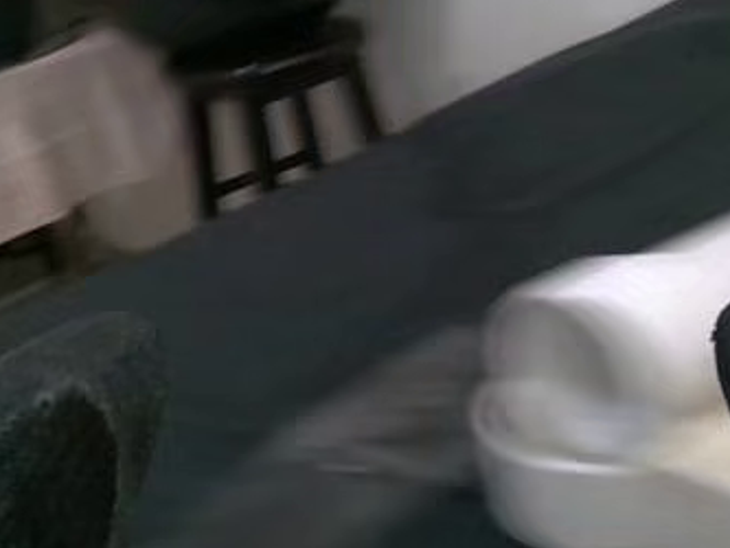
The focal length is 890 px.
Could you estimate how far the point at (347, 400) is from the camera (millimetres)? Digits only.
330
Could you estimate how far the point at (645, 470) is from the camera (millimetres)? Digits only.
217
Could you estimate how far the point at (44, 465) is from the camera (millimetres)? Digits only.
71
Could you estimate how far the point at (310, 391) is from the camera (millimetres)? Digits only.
340
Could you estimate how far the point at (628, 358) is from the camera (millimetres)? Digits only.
218
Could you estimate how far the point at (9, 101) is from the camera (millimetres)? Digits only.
1095
